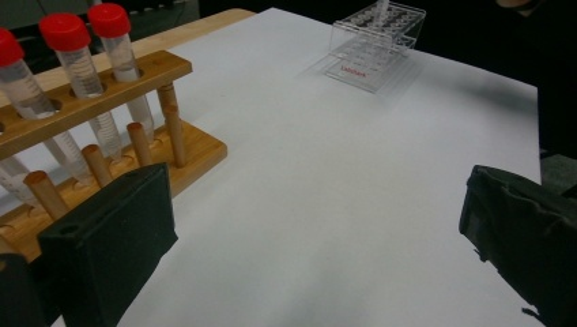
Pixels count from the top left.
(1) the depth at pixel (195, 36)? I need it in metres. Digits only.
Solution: 0.53
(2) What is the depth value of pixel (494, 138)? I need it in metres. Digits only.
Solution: 0.35
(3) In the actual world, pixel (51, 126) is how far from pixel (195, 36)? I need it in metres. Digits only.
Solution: 0.42
